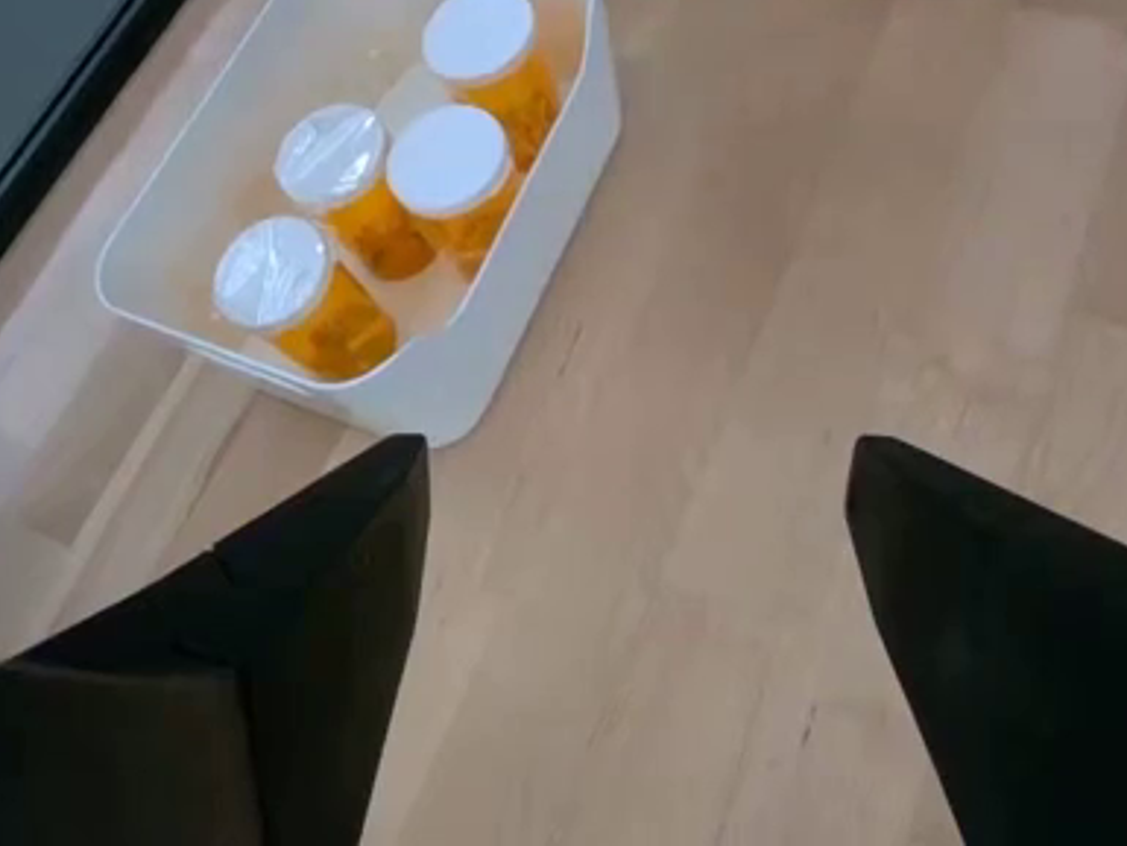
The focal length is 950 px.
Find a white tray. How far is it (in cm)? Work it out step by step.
Pixel: (335, 42)
Endpoints: (225, 65), (568, 237)
Span in pixels = sqrt((568 - 225)^2 + (237 - 65)^2) = 384 px
Actual span: about 15.9 cm
Distance = focal length * actual span / span in pixels = 950 * 15.9 / 384 = 39.3 cm
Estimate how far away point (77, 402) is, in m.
0.436
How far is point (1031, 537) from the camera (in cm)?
7.7
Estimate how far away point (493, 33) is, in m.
0.364
